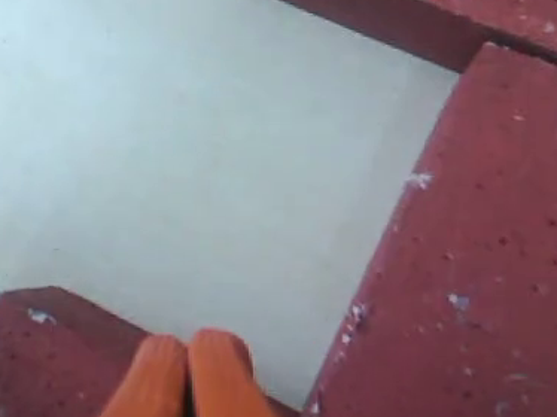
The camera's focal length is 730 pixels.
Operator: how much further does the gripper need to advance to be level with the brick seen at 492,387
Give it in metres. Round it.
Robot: 0.06 m from the fingertips.
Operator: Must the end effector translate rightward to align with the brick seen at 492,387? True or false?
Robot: true
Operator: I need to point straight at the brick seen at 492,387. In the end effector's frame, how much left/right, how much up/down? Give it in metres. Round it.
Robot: You'd move 0.08 m right and 0.04 m down.
